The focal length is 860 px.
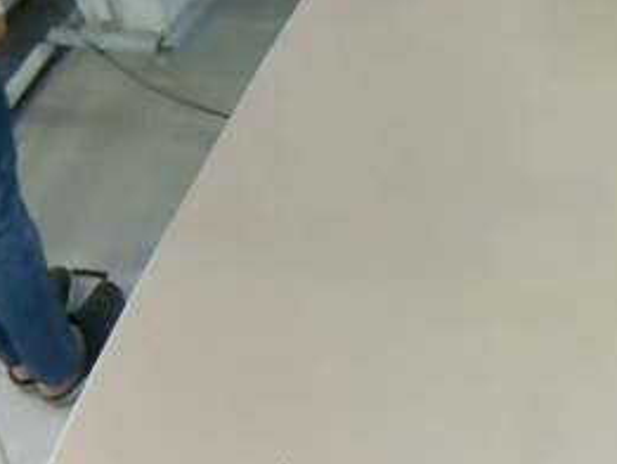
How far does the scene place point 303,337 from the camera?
22.63 inches

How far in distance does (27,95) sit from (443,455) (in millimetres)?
2052

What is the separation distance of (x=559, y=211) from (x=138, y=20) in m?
1.87

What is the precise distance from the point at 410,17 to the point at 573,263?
1.026ft

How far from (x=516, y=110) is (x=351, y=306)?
0.742 feet

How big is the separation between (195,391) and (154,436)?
0.133ft

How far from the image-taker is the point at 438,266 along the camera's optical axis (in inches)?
23.41

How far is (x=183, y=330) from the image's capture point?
59.3cm

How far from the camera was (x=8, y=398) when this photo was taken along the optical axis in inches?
66.01

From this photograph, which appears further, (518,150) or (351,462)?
(518,150)

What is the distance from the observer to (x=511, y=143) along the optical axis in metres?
0.66

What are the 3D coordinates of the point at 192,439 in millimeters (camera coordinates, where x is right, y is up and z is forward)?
(-77, -131, 539)

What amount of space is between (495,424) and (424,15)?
0.41 m

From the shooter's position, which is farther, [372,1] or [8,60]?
[8,60]

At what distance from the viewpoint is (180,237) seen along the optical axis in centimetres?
64.5

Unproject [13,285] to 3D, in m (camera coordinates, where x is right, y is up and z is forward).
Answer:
(-0.491, -0.087, 1.366)

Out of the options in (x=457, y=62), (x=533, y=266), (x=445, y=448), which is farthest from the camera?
(x=457, y=62)

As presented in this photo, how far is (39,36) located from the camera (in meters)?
2.44

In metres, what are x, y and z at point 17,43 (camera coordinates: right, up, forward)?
(-0.883, 0.547, 2.439)

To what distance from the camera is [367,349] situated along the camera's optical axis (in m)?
0.56

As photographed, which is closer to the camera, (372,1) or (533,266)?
(533,266)

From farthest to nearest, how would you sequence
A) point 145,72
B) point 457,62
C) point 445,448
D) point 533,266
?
point 145,72 → point 457,62 → point 533,266 → point 445,448

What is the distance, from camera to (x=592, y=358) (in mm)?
528
